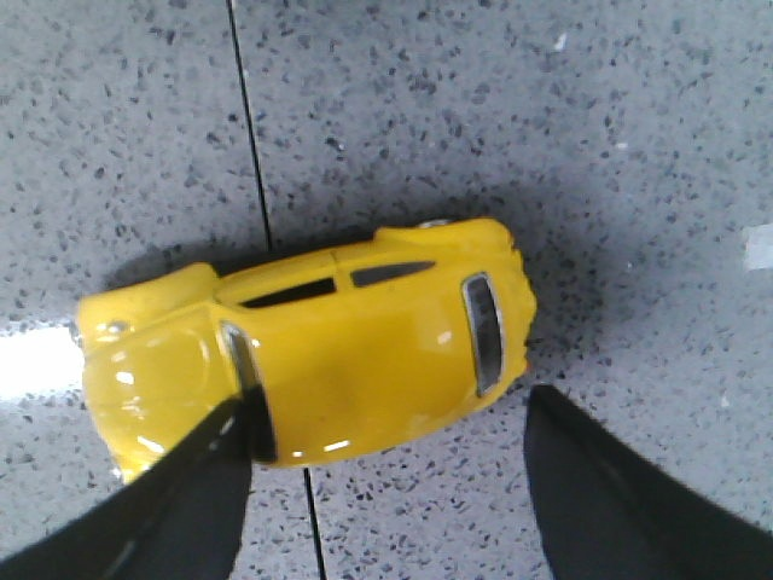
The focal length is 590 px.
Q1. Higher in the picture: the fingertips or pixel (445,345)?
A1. pixel (445,345)

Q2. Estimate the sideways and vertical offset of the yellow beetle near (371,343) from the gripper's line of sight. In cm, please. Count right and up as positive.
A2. (-0.5, +1.9)

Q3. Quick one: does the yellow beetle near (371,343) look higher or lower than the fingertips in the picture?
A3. higher

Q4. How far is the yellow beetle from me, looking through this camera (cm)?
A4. 11.4

